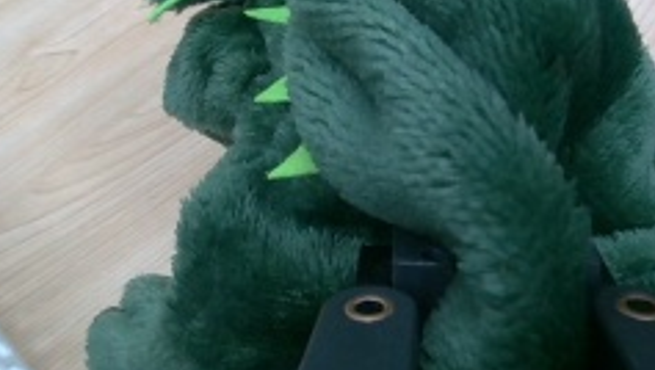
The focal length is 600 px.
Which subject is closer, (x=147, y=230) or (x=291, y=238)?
(x=291, y=238)

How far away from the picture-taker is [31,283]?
0.27 m

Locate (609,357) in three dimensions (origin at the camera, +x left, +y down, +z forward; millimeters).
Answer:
(-32, 20, 64)

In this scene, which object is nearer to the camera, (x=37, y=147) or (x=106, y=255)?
(x=106, y=255)

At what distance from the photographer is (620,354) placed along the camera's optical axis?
0.06 m

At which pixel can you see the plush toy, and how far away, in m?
(473, 125), 0.065 m

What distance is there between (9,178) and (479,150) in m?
0.28

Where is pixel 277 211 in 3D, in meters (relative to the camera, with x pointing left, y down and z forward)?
(0.007, 0.004, 0.093)

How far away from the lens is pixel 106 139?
0.958 feet

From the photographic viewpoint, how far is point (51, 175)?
0.29 meters

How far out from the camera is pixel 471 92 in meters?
0.07

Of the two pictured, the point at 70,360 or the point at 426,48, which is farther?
the point at 70,360

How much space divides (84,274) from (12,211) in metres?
0.05

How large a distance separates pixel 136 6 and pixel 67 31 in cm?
3.6

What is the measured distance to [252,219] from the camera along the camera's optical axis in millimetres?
92

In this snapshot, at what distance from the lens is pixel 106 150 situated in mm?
290

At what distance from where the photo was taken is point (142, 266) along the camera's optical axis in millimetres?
267

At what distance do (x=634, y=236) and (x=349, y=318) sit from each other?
0.166ft
